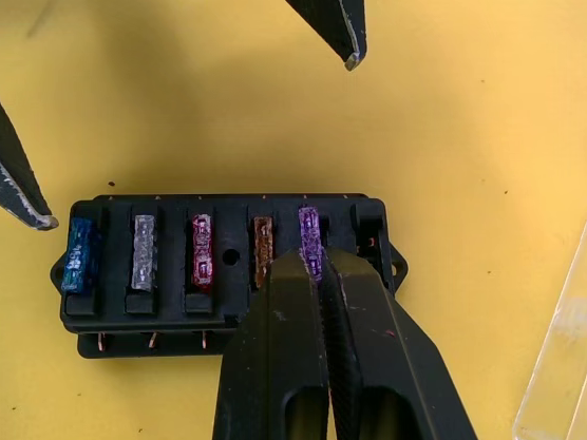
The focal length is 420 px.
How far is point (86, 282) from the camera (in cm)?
10.8
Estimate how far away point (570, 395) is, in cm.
13.4
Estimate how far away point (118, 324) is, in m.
0.110
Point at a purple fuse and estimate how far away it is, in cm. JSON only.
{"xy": [309, 222], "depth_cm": 11.2}
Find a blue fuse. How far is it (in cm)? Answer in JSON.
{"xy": [81, 251], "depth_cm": 10.9}
